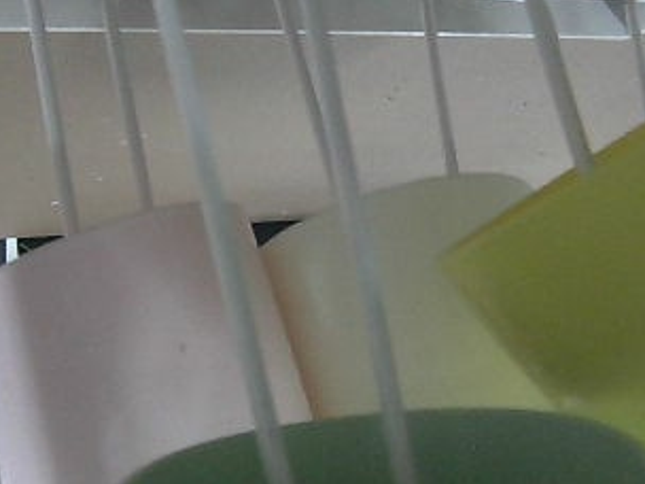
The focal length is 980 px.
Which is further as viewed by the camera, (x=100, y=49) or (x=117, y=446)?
(x=100, y=49)

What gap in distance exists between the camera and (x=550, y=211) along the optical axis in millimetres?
145

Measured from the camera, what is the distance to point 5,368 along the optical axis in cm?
17.6

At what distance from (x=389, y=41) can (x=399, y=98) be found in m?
0.068

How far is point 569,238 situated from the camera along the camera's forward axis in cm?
14.4

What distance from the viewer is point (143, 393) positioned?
176 millimetres

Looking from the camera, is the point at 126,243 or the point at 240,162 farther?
the point at 240,162

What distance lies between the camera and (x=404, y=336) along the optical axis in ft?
0.675

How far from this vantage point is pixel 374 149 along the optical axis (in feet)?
1.543

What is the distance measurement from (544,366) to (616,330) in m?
0.014

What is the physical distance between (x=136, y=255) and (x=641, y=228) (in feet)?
0.292

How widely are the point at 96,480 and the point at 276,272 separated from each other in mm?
63

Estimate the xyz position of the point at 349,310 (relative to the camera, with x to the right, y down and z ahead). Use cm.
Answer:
(0.5, 1.4, 20.5)

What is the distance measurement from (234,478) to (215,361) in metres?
0.028

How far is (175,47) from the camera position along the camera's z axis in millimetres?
154

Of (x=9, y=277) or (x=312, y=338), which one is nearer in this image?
(x=9, y=277)

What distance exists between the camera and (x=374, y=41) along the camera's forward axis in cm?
32.4

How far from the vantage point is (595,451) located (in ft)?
0.465

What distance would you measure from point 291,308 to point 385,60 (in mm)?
156

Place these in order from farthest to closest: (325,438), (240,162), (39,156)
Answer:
(240,162) → (39,156) → (325,438)

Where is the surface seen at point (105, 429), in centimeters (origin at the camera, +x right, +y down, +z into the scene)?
(-3.8, 3.3, 17.4)

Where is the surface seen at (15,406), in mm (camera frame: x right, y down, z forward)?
(-54, 29, 176)

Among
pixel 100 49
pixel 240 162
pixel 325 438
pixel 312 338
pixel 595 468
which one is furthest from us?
pixel 240 162
